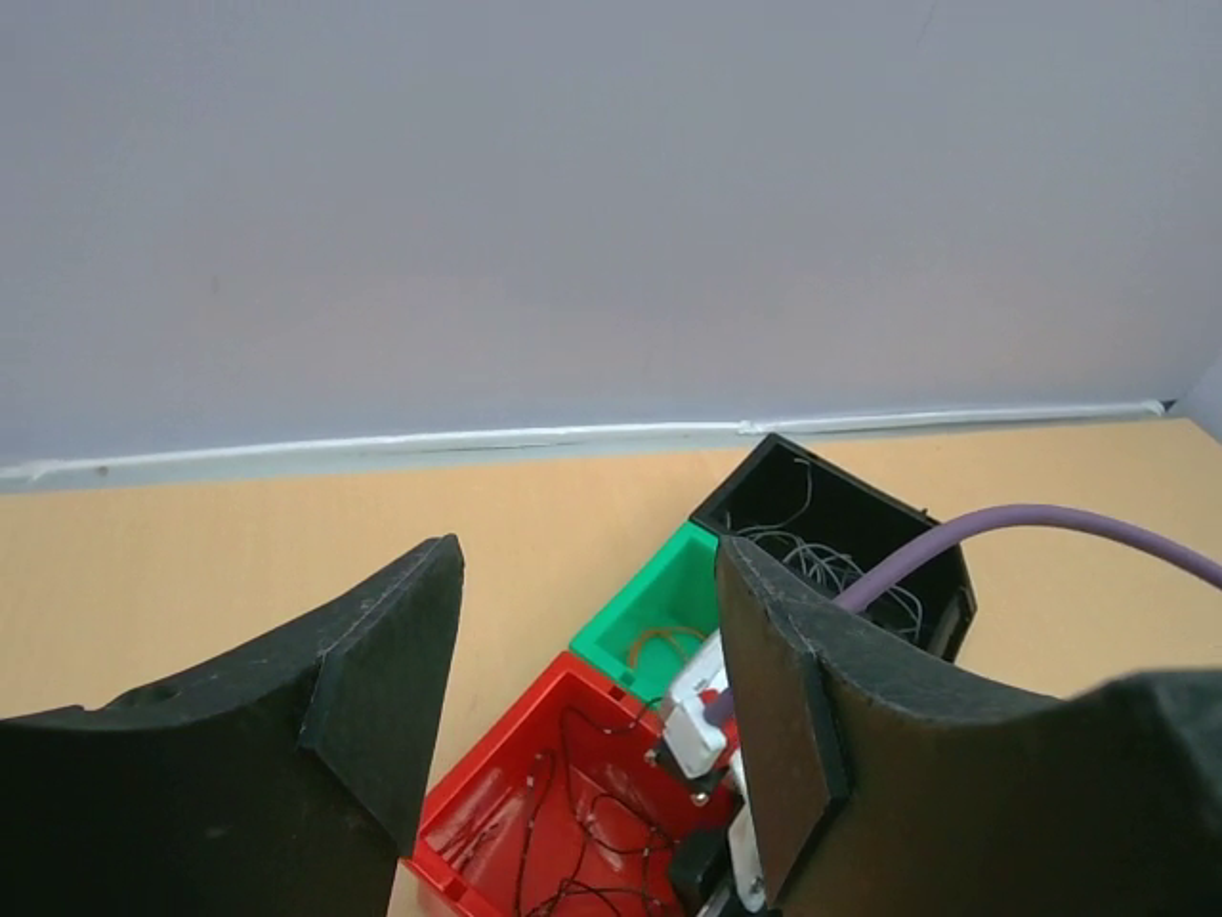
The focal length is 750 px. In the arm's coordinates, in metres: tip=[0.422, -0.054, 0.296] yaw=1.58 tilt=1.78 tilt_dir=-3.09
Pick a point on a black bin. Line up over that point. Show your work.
Black bin: at (787, 497)
Where the gripper would land: below the picture
Gap right in the picture ≈ 0.163 m
Gap up in the picture ≈ 0.291 m
Picture right, in the arm's axes = (cos(yaw), sin(yaw)) = (cos(1.58), sin(1.58)) = (-0.009, 1.000)
Picture up, in the arm's axes = (-sin(yaw), cos(yaw)) = (-1.000, -0.009)
Move = gap right × picture right + gap up × picture up = 0.163 × (-0.009, 1.000) + 0.291 × (-1.000, -0.009) = (-0.292, 0.160) m
New position = tip + move = (0.422, -0.054) + (-0.292, 0.160) = (0.130, 0.106) m
Distance to move = √((-0.292)² + 0.160²) = 0.333 m
Lined up before moving (within 0.02 m)? 0.333 ≥ 0.02, so no
